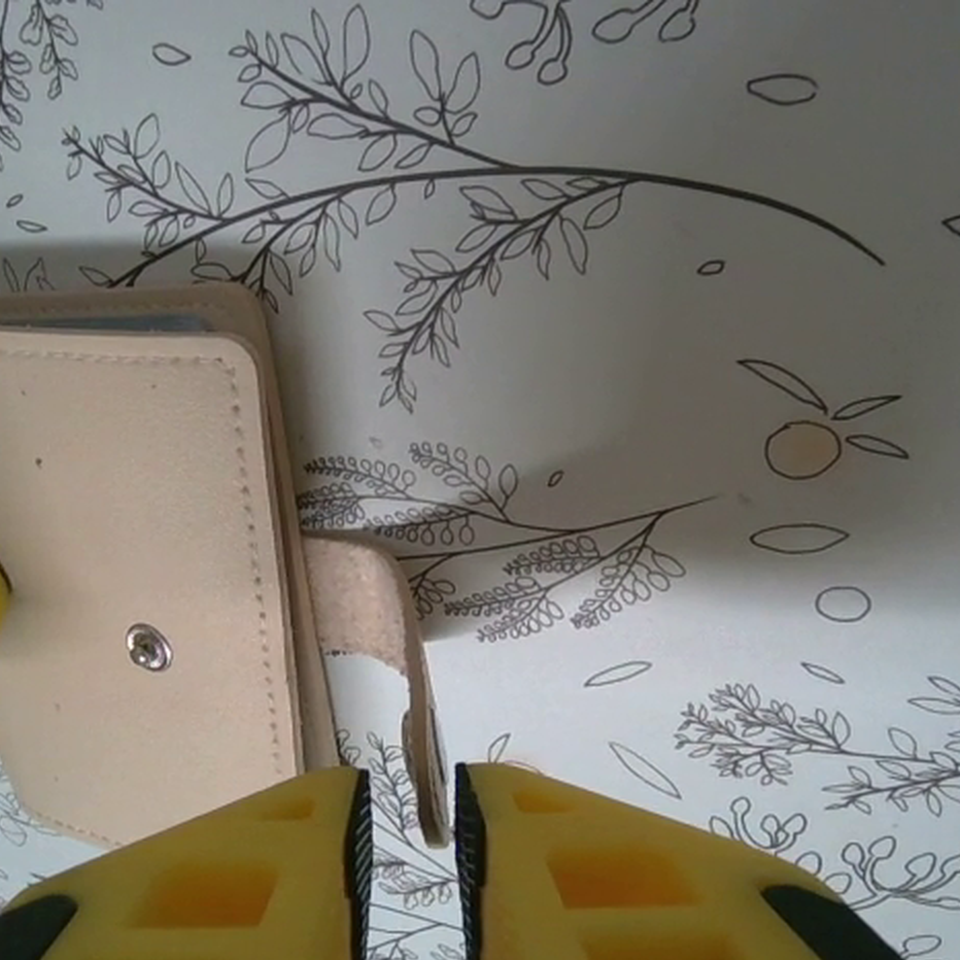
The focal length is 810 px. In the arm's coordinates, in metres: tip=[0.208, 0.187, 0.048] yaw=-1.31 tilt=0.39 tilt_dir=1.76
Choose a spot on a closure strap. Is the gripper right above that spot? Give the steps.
Closure strap: at (382, 649)
Where the gripper would land: (503, 626)
Offset right in the image ≈ -0.020 m
Offset up in the image ≈ -0.007 m
Image right, in the arm's axes = (cos(yaw), sin(yaw)) = (cos(-1.31), sin(-1.31)) = (0.258, -0.966)
Image up, in the arm's axes = (-sin(yaw), cos(yaw)) = (0.966, 0.258)
Move = offset right × image right + offset up × image up = -0.020 × (0.258, -0.966) + (-0.007) × (0.966, 0.258) = (-0.012, 0.018) m
Goal = tip + move = (0.208, 0.187) + (-0.012, 0.018) = (0.196, 0.205) m
Length of the move = √((-0.012)² + 0.018²) = 0.022 m
Lined up (within 0.02 m)? 0.022 ≥ 0.02, so no
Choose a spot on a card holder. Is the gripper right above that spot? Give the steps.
Card holder: at (99, 557)
Where the gripper would land: (503, 626)
Offset right in the image ≈ -0.060 m
Offset up in the image ≈ 0.011 m
Image right, in the arm's axes = (cos(yaw), sin(yaw)) = (cos(-1.31), sin(-1.31)) = (0.258, -0.966)
Image up, in the arm's axes = (-sin(yaw), cos(yaw)) = (0.966, 0.258)
Move = offset right × image right + offset up × image up = -0.060 × (0.258, -0.966) + 0.011 × (0.966, 0.258) = (-0.005, 0.061) m
Goal = tip + move = (0.208, 0.187) + (-0.005, 0.061) = (0.203, 0.248) m
Length of the move = √((-0.005)² + 0.061²) = 0.061 m
Lined up (within 0.02 m)? 0.061 ≥ 0.02, so no
